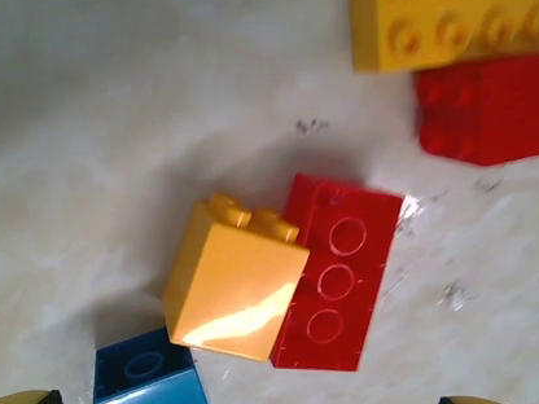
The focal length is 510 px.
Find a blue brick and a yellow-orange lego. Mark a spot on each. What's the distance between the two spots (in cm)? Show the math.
Blue brick: at (149, 398), depth ≈ 15.2 cm
Yellow-orange lego: at (239, 264), depth ≈ 14.7 cm
Offset across the image ≈ 4.8 cm
Depth offset = 15.2 - 14.7 = 0.5 cm
Straight-line distance = √(offset across the image² + depth offset²) = √(4.8² + 0.5²) = 4.8 cm
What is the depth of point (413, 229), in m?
0.20
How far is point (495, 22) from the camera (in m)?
0.16
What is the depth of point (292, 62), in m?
0.17
